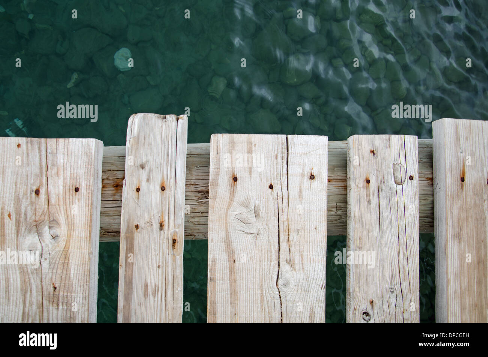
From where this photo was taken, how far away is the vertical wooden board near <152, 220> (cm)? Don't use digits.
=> Sixty-seven centimetres.
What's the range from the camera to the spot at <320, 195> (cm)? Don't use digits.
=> Sixty-eight centimetres.
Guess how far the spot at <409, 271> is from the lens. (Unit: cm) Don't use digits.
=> Sixty-eight centimetres.
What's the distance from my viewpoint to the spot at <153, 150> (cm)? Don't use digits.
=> Sixty-eight centimetres.
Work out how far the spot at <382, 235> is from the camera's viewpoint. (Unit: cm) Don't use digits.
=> Sixty-eight centimetres.
